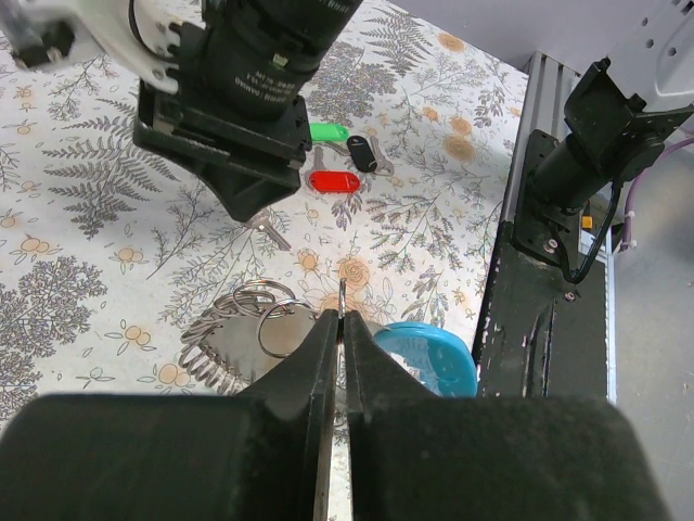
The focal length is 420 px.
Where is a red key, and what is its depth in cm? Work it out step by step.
Position in the image: (329, 181)
Endpoints: (310, 181), (359, 181)
Size in pixels = 359 − 310 = 49 px
Physical size ≈ 4.7 cm
Distance = focal length × physical size / size in pixels = 420 × 4.7 / 49 = 40.3 cm
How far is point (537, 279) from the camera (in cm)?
39.8
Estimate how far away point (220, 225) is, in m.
0.333
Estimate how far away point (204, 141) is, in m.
0.230
